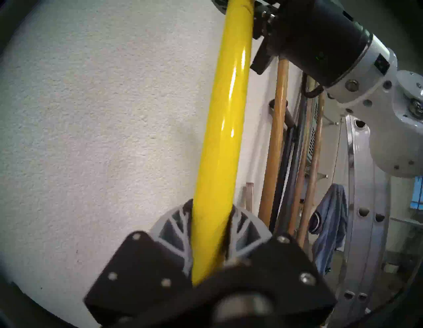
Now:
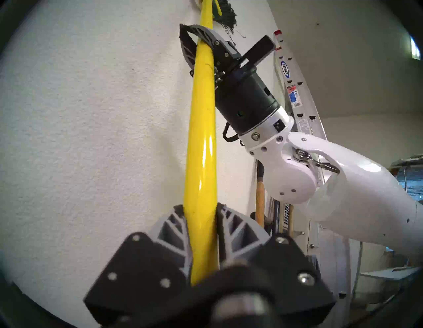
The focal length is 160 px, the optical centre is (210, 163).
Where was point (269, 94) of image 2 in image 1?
moved
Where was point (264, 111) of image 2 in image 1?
moved
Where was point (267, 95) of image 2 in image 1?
moved
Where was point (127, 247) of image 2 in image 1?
on the gripper
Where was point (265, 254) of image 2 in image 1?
on the gripper
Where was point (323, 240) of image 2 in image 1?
[358, 143]
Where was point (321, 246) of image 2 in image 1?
[356, 151]
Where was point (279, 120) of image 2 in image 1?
moved
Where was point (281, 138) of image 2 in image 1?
moved
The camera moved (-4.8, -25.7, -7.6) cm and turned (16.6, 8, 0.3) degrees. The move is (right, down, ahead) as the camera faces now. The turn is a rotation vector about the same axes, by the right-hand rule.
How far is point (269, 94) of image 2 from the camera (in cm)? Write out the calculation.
In image 1: it moved, so can't triangulate
Estimated depth ≈ 20.4 cm
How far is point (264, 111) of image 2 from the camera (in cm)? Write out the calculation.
In image 1: it moved, so can't triangulate
Estimated depth ≈ 19.8 cm
